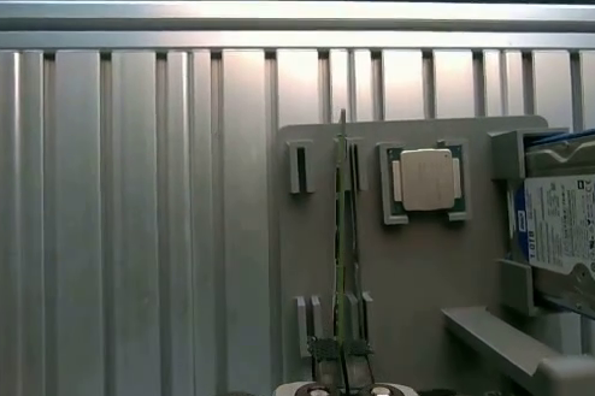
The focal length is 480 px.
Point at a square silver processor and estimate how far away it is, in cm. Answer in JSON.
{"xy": [428, 183], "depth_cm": 33.6}
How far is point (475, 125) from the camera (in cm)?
35.7
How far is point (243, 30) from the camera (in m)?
0.354
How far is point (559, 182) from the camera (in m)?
0.284
